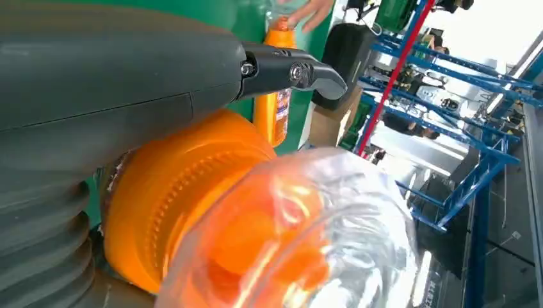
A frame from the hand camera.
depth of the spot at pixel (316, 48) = 70.6 centimeters
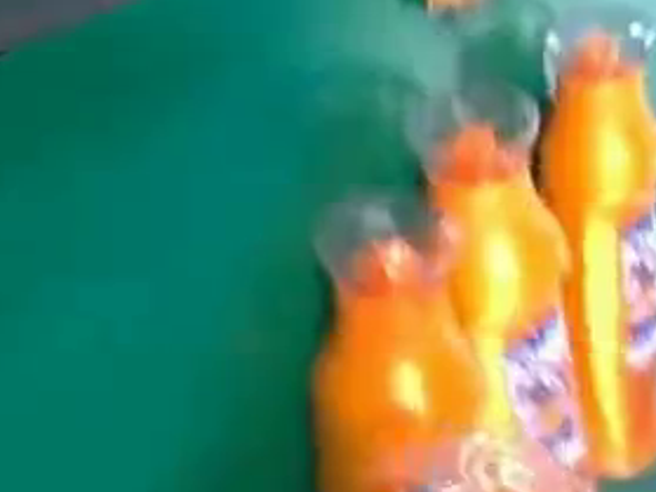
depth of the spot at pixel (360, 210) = 43.6 centimeters
